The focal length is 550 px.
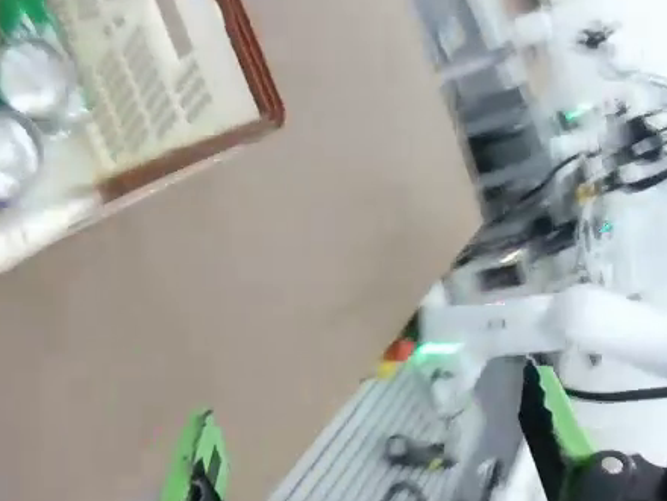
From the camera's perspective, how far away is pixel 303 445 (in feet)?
1.933

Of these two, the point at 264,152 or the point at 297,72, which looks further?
the point at 297,72

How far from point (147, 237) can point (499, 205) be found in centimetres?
257.8

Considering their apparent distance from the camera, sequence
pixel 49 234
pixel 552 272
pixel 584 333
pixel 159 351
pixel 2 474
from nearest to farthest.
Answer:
1. pixel 49 234
2. pixel 2 474
3. pixel 159 351
4. pixel 584 333
5. pixel 552 272

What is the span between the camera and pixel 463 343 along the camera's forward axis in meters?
1.030

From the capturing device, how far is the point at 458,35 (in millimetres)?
3770

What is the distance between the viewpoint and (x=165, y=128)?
1.255 feet

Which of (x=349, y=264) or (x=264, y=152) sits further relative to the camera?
(x=349, y=264)

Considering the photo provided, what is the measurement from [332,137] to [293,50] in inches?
5.08

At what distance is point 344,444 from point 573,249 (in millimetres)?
2336

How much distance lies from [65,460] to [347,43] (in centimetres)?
69.4

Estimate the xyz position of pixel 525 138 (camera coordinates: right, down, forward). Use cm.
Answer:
(95.2, -55.8, 258.6)

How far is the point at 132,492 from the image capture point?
1.339ft

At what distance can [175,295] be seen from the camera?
49.0 centimetres

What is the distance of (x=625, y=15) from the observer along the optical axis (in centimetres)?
334.2

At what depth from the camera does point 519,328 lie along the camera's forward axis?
964mm

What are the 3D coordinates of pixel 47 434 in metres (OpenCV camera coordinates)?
(-0.217, 0.138, 0.362)
